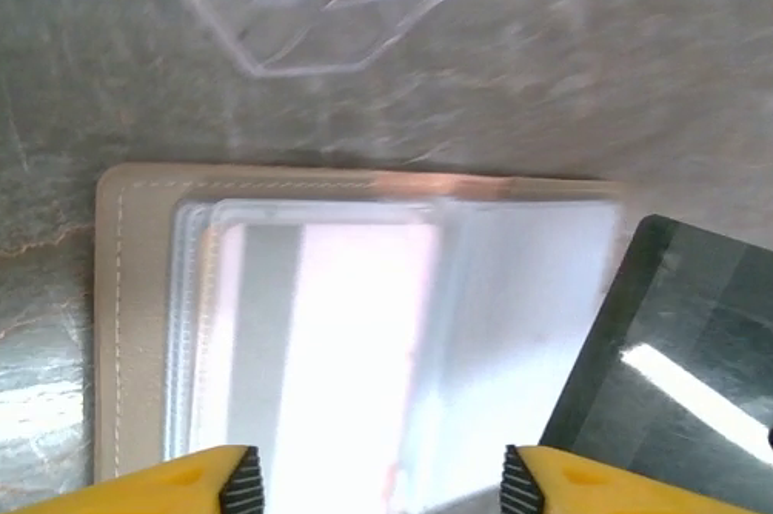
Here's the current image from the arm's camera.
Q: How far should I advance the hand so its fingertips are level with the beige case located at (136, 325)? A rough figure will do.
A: Roughly 3 centimeters ahead of the tips.
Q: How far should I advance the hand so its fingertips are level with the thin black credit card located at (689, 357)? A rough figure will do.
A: Roughly 3 centimeters ahead of the tips.
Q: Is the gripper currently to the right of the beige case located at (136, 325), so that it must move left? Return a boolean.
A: True
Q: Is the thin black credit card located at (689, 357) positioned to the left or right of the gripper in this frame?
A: Right for the thin black credit card located at (689, 357).
